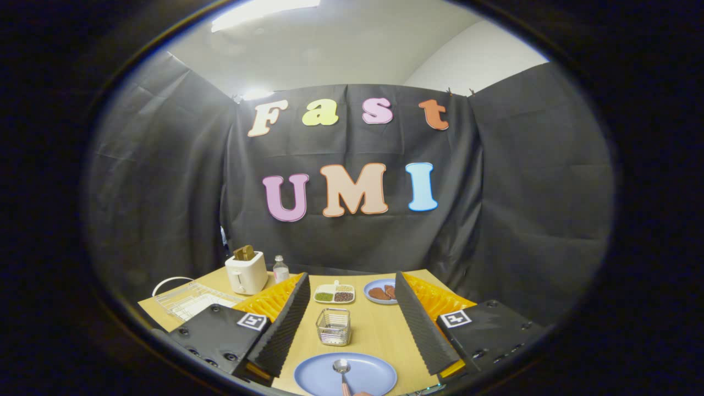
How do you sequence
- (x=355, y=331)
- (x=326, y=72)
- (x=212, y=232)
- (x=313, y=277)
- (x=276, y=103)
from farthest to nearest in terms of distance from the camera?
1. (x=326, y=72)
2. (x=276, y=103)
3. (x=212, y=232)
4. (x=313, y=277)
5. (x=355, y=331)

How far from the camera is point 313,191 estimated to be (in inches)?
39.44

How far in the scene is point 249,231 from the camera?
0.993 m

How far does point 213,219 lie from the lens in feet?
3.059

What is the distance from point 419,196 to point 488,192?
46.8cm

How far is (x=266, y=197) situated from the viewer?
3.298 ft

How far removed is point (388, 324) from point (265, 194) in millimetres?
999

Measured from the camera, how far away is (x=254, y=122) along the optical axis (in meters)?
1.049

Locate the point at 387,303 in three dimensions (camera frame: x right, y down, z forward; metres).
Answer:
(0.113, 0.388, 0.528)

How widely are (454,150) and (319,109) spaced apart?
963 millimetres

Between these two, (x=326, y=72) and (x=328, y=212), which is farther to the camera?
(x=326, y=72)

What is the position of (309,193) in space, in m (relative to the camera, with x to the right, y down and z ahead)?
(-0.255, -0.075, 1.001)

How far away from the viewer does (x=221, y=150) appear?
3.213ft

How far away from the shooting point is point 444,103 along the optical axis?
3.455 feet

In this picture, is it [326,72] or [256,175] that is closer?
[256,175]

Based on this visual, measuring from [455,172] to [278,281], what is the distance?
1.127m

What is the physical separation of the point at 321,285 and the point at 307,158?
804 mm

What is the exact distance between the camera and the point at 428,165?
992mm

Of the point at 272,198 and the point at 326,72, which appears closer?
the point at 272,198

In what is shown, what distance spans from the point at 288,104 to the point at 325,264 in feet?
4.219

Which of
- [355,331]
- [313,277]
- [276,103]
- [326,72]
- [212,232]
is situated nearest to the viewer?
[355,331]

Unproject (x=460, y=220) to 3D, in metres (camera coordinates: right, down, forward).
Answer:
(0.618, 0.104, 0.926)

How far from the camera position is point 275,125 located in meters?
1.050
